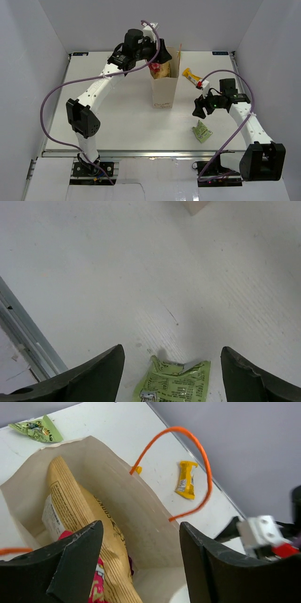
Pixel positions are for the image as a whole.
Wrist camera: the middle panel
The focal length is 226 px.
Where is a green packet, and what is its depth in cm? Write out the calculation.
Pixel: (170, 398)
Edges: (137, 385), (205, 398)
Size in the image = sqrt((205 - 137)^2 + (398 - 385)^2) = 69 px
Actual size ≈ 8.5 cm
Distance = focal length * actual size / size in the image = 226 * 8.5 / 69 = 27.8 cm
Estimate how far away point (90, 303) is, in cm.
28.4
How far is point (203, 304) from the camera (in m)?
0.26
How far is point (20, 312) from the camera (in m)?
0.30
